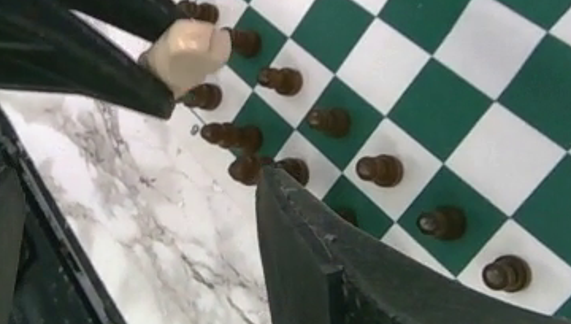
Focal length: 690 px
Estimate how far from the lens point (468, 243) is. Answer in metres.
0.34
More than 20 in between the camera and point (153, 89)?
nope
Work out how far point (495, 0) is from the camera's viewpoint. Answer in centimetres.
33
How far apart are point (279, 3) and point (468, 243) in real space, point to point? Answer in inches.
6
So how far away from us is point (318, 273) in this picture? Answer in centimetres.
9
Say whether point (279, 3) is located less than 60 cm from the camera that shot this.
yep
